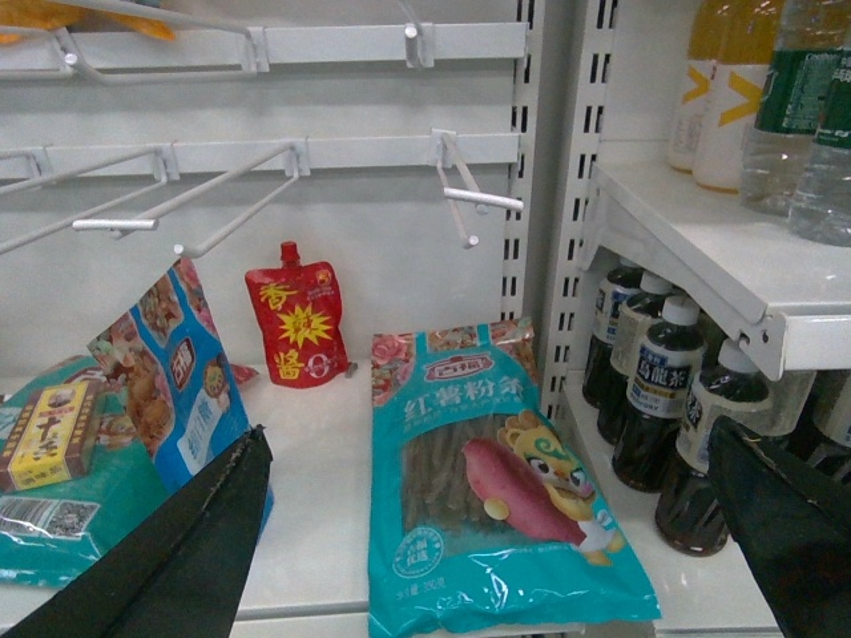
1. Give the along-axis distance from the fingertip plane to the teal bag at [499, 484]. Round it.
24 cm.
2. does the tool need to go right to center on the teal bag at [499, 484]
Yes.
